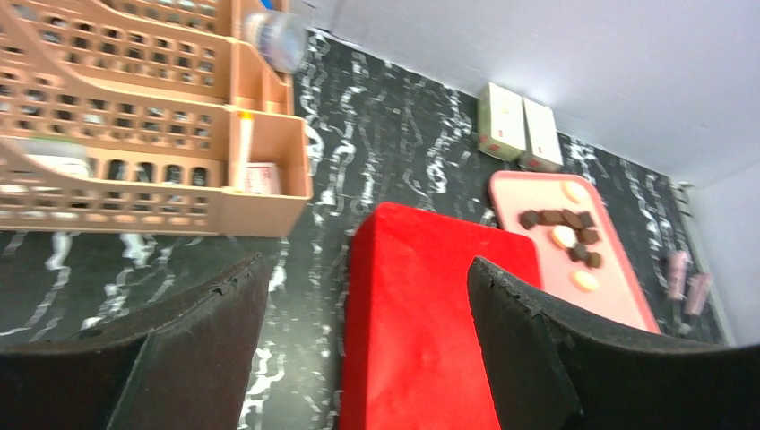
Compared with the fingertips, the dark brown chocolate at (529, 217) sits off to the side by twenty-two centimetres to the right.
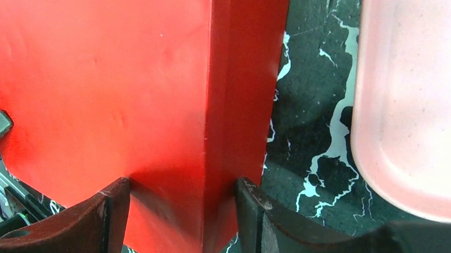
Compared with the fingertips, the pink tray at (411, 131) sits off to the side by ten centimetres to the right.
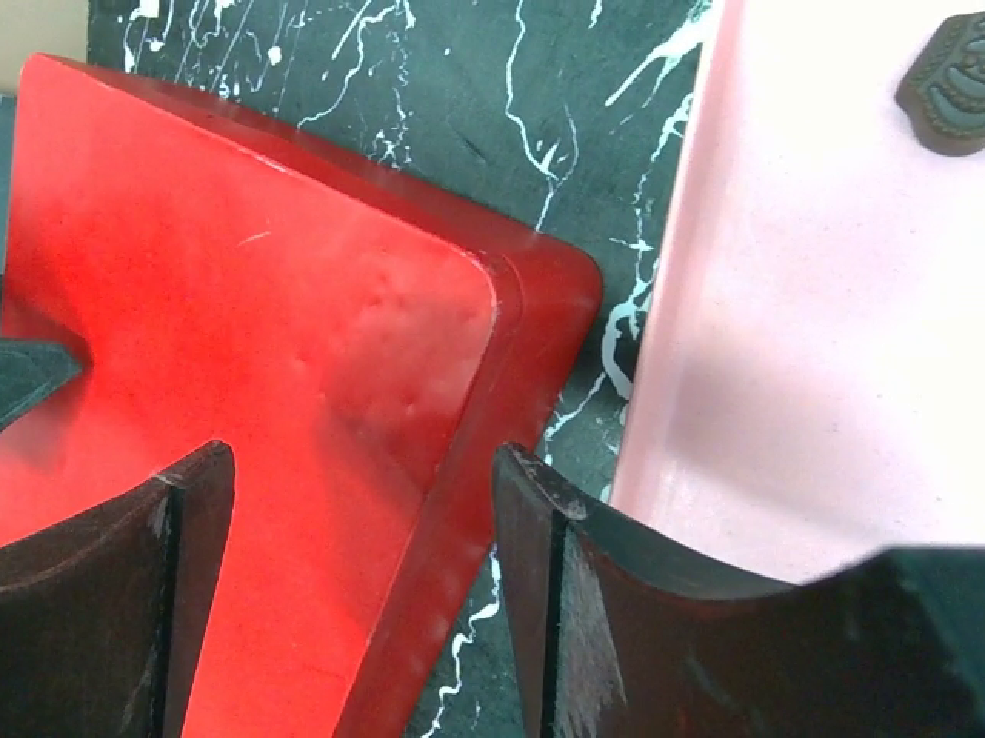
Compared with the fingertips, the dark brown chocolate sits off to the side by twelve centimetres to the right.
